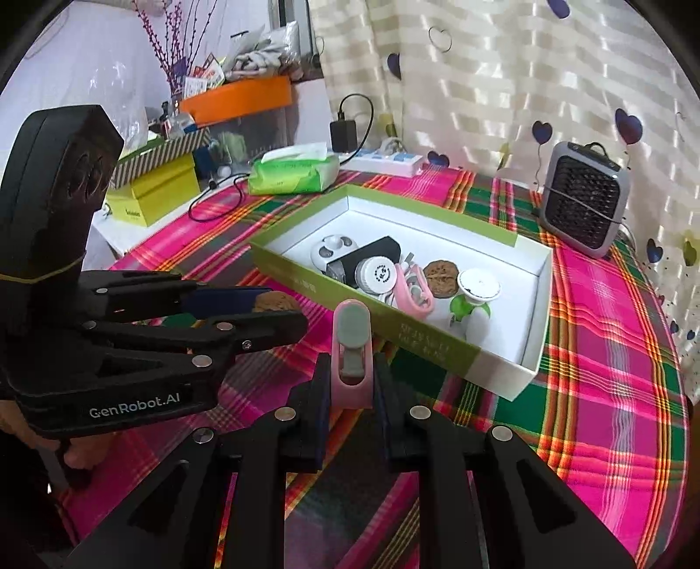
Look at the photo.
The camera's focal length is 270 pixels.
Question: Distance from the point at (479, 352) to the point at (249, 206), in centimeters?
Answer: 36.3 cm

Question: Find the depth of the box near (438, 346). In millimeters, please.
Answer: 151 mm

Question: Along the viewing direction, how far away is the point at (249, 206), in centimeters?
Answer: 37.1 cm

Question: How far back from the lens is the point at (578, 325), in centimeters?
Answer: 17.3 cm

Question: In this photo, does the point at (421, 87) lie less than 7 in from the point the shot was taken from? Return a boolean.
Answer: false

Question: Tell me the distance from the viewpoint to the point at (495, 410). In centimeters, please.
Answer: 13.7 cm

